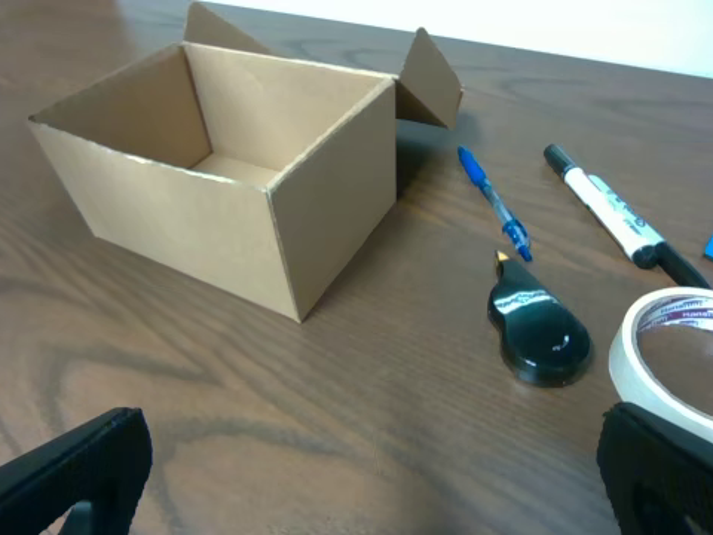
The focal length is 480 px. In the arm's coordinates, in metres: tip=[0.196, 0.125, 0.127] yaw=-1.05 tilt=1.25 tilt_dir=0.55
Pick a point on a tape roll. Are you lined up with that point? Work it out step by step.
Tape roll: at (710, 311)
Where the gripper would land, going straight down: below the picture
Gap right in the picture ≈ 0.181 m
Gap up in the picture ≈ 0.134 m
Picture right, in the arm's axes = (cos(yaw), sin(yaw)) = (cos(-1.05), sin(-1.05)) = (0.498, -0.867)
Picture up, in the arm's axes = (-sin(yaw), cos(yaw)) = (0.867, 0.498)
Move = gap right · picture right + gap up · picture up = 0.181 · (0.498, -0.867) + 0.134 · (0.867, 0.498) = (0.206, -0.090) m
Goal = tip + move = (0.196, 0.125) + (0.206, -0.090) = (0.402, 0.035) m
Length of the move = √(0.206² + (-0.090)²) = 0.225 m
Lined up (within 0.02 m)? 0.225 ≥ 0.02, so no
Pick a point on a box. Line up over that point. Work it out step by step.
Box: at (219, 150)
Where the gripper would land, going straight down: below the picture
Gap right in the picture ≈ -0.148 m
Gap up in the picture ≈ 0.344 m
Picture right, in the arm's axes = (cos(yaw), sin(yaw)) = (cos(-1.05), sin(-1.05)) = (0.498, -0.867)
Picture up, in the arm's axes = (-sin(yaw), cos(yaw)) = (0.867, 0.498)
Move = gap right · picture right + gap up · picture up = -0.148 · (0.498, -0.867) + 0.344 · (0.867, 0.498) = (0.225, 0.300) m
Goal = tip + move = (0.196, 0.125) + (0.225, 0.300) = (0.421, 0.425) m
Length of the move = √(0.225² + 0.300²) = 0.375 m
Lined up to begin with (within 0.02 m)? 0.375 ≥ 0.02, so no
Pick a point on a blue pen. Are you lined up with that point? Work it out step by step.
Blue pen: at (513, 229)
Where the gripper would land, going straight down: below the picture
Gap right in the picture ≈ 0.089 m
Gap up in the picture ≈ 0.216 m
Picture right, in the arm's axes = (cos(yaw), sin(yaw)) = (cos(-1.05), sin(-1.05)) = (0.498, -0.867)
Picture up, in the arm's axes = (-sin(yaw), cos(yaw)) = (0.867, 0.498)
Move = gap right · picture right + gap up · picture up = 0.089 · (0.498, -0.867) + 0.216 · (0.867, 0.498) = (0.232, 0.030) m
Goal = tip + move = (0.196, 0.125) + (0.232, 0.030) = (0.428, 0.155) m
Length of the move = √(0.232² + 0.030²) = 0.234 m
Lined up (within 0.02 m)? 0.234 ≥ 0.02, so no
